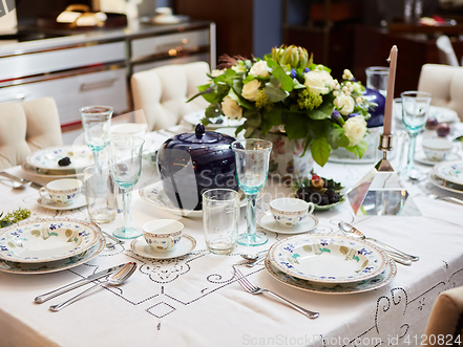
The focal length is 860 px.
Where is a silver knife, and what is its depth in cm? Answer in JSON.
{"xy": [79, 283], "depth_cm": 172.3}
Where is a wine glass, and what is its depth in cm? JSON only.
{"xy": [251, 182], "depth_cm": 184.0}
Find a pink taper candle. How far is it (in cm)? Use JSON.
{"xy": [390, 92], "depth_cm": 202.7}
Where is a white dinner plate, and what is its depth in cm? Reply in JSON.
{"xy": [335, 287], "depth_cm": 167.4}
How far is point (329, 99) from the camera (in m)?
2.123
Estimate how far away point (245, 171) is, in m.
1.833
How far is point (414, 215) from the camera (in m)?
2.023
